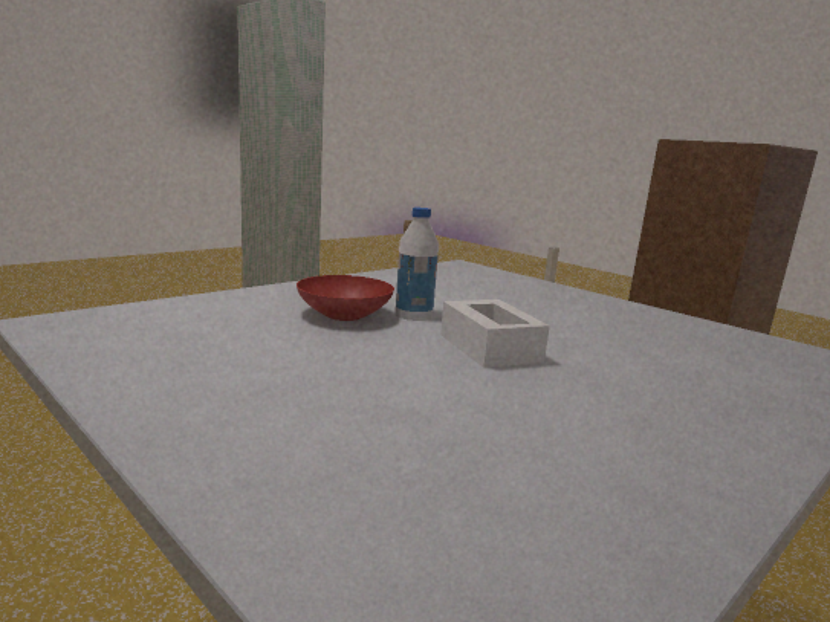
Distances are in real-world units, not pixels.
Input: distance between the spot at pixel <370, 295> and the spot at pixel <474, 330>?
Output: 26 centimeters
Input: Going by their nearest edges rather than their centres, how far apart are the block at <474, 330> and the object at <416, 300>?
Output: 8 centimeters
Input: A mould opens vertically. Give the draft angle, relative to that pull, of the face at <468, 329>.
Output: 1 degree
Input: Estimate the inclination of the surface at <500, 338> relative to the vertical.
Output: 0 degrees
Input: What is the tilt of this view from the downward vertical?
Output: 74 degrees
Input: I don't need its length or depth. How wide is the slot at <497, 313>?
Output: 5 centimeters
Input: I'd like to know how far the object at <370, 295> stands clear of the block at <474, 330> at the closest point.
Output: 9 centimeters
